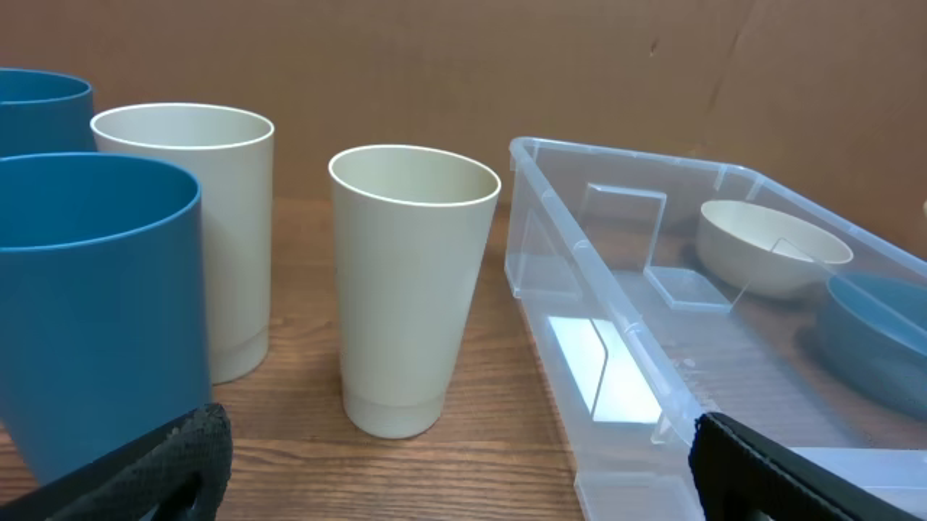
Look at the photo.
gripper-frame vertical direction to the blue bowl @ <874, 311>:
down
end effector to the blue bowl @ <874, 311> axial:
0.242 meters
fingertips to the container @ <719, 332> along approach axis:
0.312 meters
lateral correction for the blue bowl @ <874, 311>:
right
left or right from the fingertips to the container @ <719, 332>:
right
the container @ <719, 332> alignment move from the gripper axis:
right 0.249 meters / down 0.191 meters
